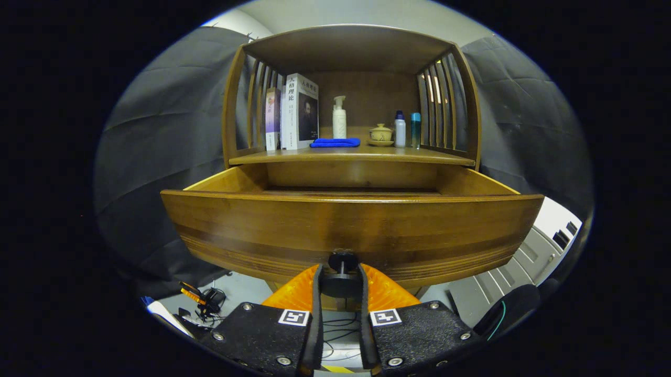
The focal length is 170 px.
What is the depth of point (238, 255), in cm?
16.9
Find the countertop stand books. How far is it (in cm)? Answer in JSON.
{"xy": [299, 111], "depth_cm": 41.0}
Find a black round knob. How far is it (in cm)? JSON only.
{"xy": [342, 280], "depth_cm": 11.5}
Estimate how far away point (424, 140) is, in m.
0.527
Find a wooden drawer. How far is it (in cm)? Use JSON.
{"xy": [351, 230], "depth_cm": 14.0}
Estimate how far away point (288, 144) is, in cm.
43.5
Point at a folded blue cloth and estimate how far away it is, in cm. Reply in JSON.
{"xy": [335, 142], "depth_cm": 47.6}
